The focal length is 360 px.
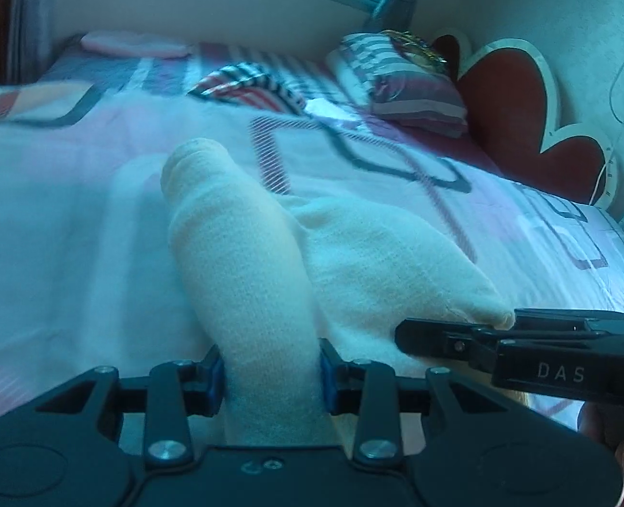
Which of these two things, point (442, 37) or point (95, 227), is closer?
point (95, 227)

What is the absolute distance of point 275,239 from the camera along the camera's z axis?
15.5 centimetres

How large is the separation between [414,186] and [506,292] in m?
0.19

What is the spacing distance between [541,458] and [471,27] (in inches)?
89.74

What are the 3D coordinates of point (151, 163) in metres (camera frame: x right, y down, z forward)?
(-0.151, -0.087, 0.309)

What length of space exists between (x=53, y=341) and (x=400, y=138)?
1.37 meters

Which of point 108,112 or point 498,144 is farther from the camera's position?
point 498,144

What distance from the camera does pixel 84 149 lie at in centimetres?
28.9

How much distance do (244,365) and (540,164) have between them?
1613 mm

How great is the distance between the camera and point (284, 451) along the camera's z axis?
60mm

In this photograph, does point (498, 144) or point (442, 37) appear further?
point (442, 37)

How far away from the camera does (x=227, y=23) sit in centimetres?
155.2

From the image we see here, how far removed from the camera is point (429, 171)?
1.727 feet

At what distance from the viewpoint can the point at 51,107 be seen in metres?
0.32

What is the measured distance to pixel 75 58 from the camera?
107.3 centimetres

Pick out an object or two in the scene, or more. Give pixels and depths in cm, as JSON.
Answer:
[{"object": "cream garment", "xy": [234, 244], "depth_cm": 14.7}, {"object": "bedspread", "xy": [18, 224], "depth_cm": 20.4}]

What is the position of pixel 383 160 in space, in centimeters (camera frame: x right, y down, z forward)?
(10.1, -12.9, 48.7)

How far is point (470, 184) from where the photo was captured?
1.809 ft
